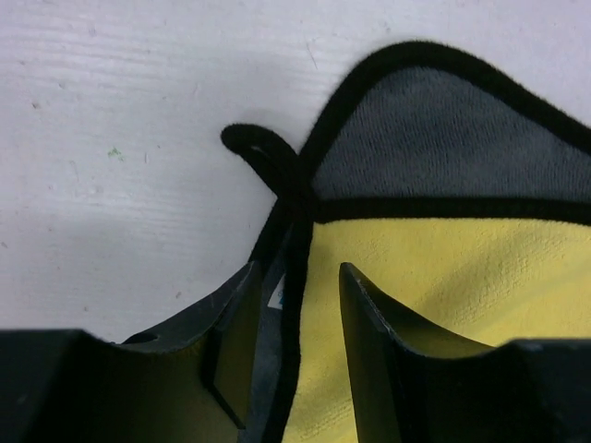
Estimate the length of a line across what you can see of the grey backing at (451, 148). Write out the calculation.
Physical size ≈ 5.3 cm
Opposite edges: (451, 195), (453, 74)
Size in pixels = √((453 - 451)² + (195 - 74)²) = 121 px
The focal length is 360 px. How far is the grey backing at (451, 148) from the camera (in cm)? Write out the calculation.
Distance = focal length · physical size / size in pixels = 360 · 5.3 / 121 = 15.8 cm
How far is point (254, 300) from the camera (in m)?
0.13
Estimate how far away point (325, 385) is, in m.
0.20
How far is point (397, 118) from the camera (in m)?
0.16
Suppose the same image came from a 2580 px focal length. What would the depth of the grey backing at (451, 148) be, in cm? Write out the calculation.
Distance = focal length · physical size / size in pixels = 2580 · 5.3 / 121 = 113.0 cm
